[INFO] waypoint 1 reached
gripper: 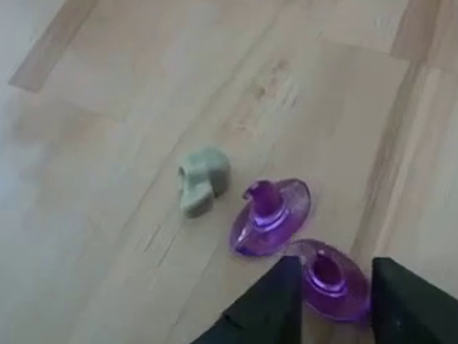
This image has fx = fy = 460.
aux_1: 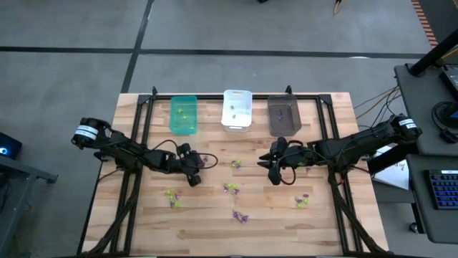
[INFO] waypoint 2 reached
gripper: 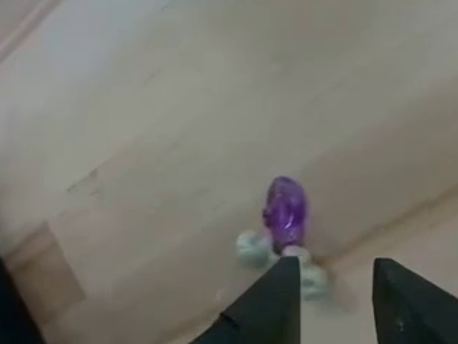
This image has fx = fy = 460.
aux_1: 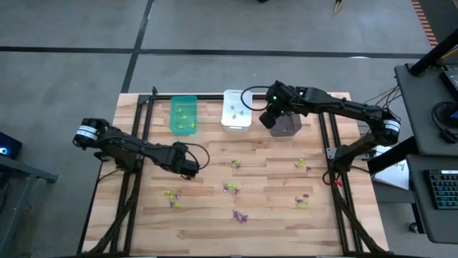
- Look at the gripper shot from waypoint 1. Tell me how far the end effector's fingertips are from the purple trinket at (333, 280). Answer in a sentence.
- The gap between the jaw tips and the purple trinket at (333, 280) is about 0.2 cm.
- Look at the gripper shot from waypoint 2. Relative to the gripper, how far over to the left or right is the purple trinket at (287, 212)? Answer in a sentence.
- The left-right offset of the purple trinket at (287, 212) with respect to the end effector is 1.3 cm left.
